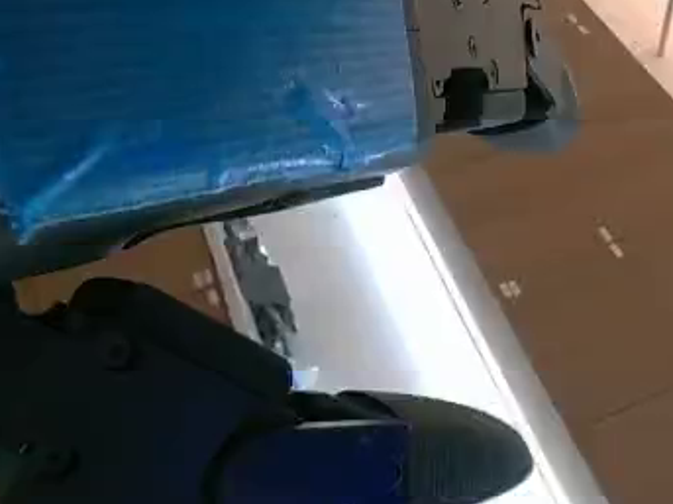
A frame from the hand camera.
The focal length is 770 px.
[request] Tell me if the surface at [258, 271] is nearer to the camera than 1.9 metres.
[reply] No.
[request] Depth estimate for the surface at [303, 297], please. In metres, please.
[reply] 2.437 metres.
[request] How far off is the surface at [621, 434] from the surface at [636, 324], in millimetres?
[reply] 332 millimetres.
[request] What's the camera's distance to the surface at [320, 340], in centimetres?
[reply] 233.8 centimetres.
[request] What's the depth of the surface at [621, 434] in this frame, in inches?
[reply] 73.6 inches.
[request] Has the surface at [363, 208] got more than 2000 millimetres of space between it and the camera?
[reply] Yes.
